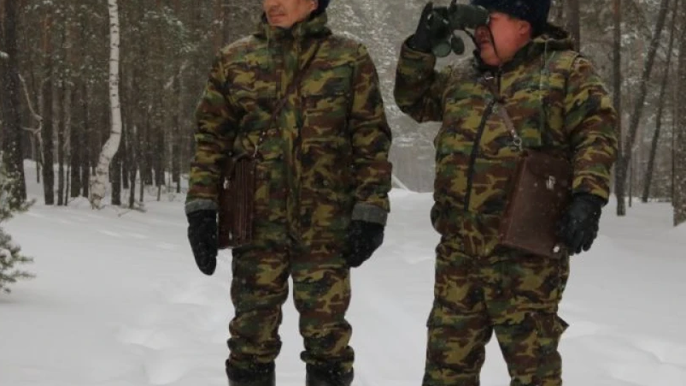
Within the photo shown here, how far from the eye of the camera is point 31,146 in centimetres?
3407

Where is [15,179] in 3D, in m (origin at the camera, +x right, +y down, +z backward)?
(-3.04, -0.12, -7.07)

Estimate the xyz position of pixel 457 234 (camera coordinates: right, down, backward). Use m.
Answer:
(0.52, 0.19, -3.44)

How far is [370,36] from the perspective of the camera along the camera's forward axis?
1745 inches

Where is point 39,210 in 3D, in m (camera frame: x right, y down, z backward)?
(-5.97, 0.34, -14.95)

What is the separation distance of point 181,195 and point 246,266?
81.0 ft

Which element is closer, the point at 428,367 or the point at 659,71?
the point at 428,367

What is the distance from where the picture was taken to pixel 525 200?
126 inches

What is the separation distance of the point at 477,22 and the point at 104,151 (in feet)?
47.6

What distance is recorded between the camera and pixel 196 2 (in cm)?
2281

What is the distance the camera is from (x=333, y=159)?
11.5ft

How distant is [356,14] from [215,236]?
40.8m

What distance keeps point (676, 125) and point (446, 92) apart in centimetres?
1337

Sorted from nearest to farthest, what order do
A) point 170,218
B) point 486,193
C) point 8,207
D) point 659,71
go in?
1. point 486,193
2. point 8,207
3. point 170,218
4. point 659,71

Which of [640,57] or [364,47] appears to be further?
[640,57]

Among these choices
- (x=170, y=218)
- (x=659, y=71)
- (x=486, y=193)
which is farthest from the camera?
(x=659, y=71)

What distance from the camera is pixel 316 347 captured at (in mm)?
3533

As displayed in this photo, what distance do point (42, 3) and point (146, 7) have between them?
202 inches

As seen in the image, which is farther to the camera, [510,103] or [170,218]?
[170,218]

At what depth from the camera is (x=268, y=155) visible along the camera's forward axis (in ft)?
11.4

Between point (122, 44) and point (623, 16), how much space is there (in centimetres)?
1533

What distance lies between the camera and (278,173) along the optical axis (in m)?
3.47

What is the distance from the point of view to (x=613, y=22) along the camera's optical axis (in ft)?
68.3
